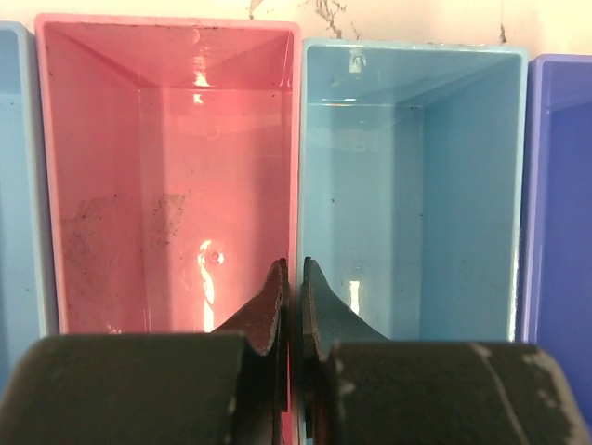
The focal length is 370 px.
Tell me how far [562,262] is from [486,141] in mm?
93

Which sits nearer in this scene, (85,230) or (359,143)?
(85,230)

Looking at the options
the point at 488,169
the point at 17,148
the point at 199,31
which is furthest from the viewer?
the point at 17,148

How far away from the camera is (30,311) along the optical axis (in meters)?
0.17

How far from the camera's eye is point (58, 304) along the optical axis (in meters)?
0.12

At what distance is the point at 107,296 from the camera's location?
14.1 centimetres

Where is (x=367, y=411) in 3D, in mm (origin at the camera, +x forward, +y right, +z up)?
(30, 6, -16)

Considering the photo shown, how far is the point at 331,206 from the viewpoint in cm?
18.4

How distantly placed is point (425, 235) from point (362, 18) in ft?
0.37

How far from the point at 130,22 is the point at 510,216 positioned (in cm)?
13.7

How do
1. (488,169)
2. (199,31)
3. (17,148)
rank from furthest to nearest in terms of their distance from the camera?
(17,148), (488,169), (199,31)

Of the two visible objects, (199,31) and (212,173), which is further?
(212,173)

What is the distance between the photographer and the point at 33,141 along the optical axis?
0.11 m

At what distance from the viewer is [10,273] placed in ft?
0.56

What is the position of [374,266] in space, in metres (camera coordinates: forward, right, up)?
(0.189, 0.041, -0.023)

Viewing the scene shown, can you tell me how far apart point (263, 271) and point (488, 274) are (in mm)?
98

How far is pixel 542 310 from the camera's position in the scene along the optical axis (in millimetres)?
192

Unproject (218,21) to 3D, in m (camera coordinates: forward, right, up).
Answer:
(0.106, -0.023, 0.059)

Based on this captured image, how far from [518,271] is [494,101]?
6.2cm

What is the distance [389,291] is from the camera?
0.19 metres

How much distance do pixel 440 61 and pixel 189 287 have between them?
0.14 m

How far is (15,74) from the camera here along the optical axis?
0.456 feet

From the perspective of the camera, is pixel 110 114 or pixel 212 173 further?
pixel 212 173
